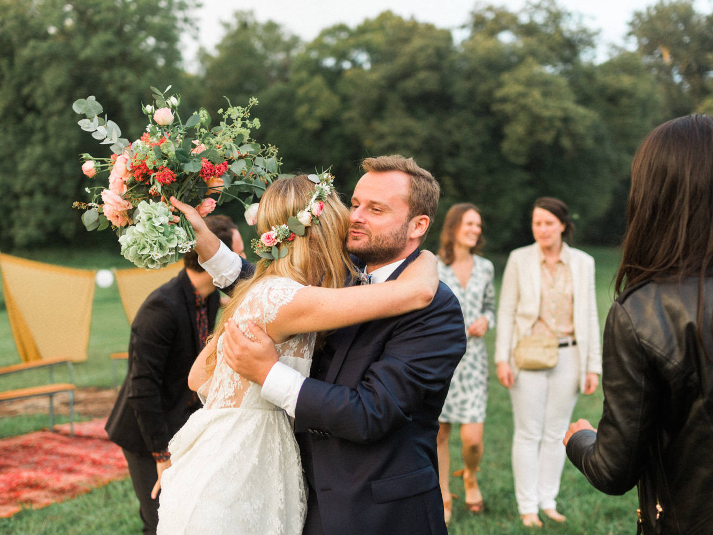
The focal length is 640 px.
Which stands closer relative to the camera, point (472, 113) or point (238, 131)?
point (238, 131)

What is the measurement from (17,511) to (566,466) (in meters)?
5.26

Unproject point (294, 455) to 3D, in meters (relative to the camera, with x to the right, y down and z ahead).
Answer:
(-0.25, 0.74, 2.53)

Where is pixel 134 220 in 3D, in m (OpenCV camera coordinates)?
(-0.91, -0.19, 2.61)

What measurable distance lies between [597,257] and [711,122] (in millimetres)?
38297

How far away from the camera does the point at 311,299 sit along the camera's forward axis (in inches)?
91.3

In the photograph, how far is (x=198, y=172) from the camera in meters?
2.75

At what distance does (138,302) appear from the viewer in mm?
11661

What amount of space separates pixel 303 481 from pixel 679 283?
1.55 meters

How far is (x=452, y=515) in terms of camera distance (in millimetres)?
5421

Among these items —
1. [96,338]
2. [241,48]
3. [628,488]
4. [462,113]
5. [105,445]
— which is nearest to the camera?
[628,488]

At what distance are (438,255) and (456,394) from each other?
4.40ft

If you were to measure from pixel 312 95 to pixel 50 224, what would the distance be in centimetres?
1315

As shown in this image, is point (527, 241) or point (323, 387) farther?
point (527, 241)

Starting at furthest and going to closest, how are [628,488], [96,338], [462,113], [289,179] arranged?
[462,113] > [96,338] > [289,179] > [628,488]

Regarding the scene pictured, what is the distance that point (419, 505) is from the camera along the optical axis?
7.66 feet

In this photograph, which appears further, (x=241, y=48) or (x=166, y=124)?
(x=241, y=48)

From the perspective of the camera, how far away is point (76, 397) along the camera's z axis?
10.1 meters

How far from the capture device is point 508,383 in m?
5.39

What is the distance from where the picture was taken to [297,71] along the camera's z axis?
32006 millimetres

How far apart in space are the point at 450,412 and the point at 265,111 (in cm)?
2726

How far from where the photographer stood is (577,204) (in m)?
30.7

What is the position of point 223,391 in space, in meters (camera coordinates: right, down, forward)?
(-0.53, 0.49, 2.54)
